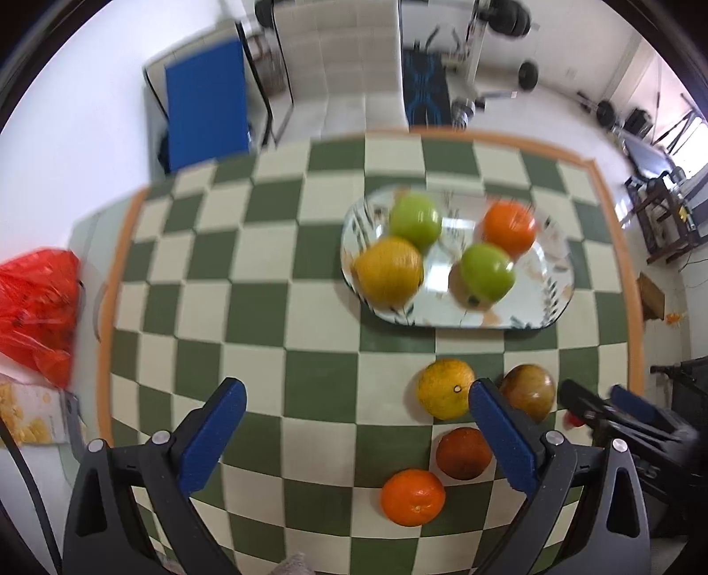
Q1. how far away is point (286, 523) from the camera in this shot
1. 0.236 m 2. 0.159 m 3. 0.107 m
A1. 1

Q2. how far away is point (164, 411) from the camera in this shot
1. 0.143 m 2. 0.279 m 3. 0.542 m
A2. 2

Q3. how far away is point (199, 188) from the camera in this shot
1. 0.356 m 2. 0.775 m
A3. 1

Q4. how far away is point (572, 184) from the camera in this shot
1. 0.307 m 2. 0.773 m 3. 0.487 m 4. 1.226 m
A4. 1

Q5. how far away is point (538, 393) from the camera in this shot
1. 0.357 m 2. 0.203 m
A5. 2

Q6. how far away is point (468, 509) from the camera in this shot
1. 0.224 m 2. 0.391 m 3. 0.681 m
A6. 1

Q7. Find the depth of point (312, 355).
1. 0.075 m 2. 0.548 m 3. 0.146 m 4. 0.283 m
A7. 4

